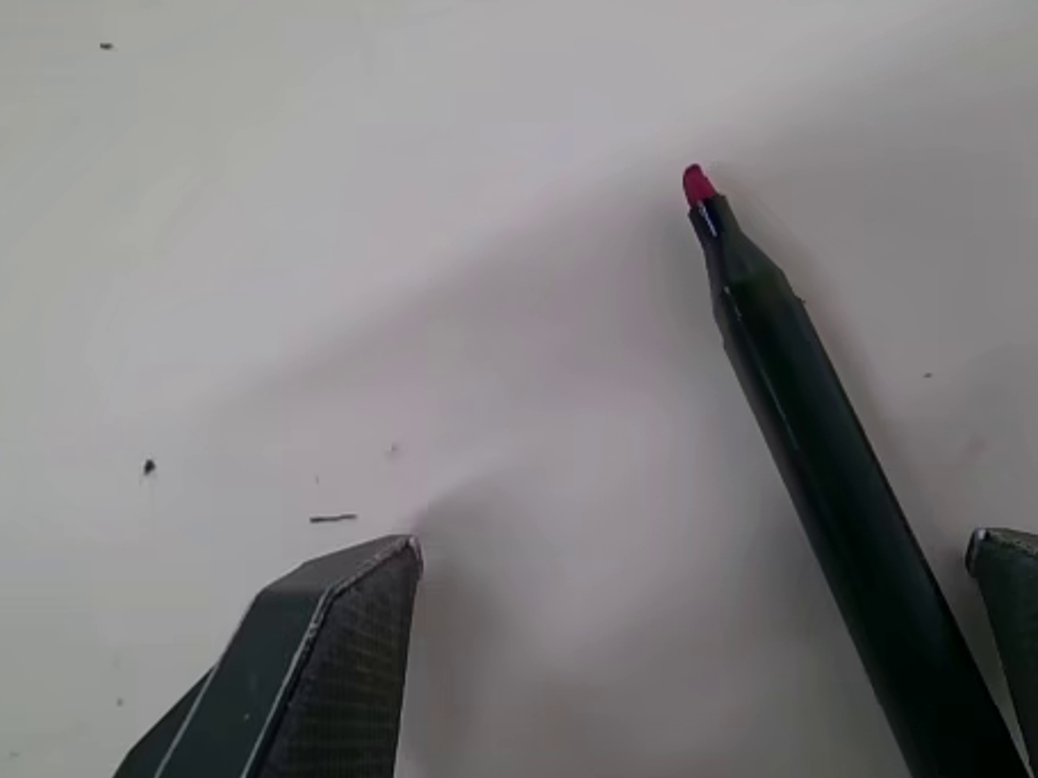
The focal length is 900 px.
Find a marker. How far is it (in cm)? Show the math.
Location: (868, 569)
Endpoints: (854, 644), (946, 599)
Apparent size = √((946 - 854)² + (644 - 599)²) = 102 px
Actual size ≈ 1.0 cm
Depth = focal length · actual size / apparent size = 900 · 1.0 / 102 = 8.8 cm
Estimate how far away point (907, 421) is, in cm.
10.6
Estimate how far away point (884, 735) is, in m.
0.102
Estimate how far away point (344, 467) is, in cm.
10.9
